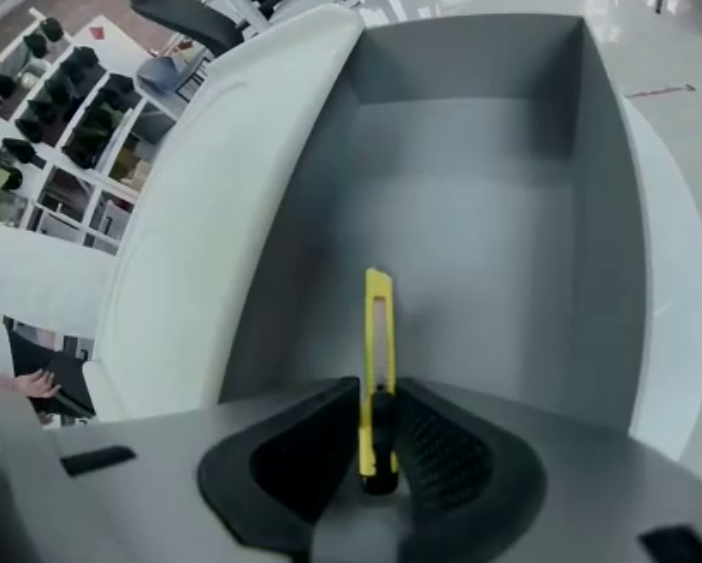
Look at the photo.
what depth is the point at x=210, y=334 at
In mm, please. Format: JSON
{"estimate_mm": 96}
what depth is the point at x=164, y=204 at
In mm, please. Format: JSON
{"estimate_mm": 141}
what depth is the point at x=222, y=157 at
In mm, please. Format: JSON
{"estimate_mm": 124}
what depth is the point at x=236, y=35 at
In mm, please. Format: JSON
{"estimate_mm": 924}
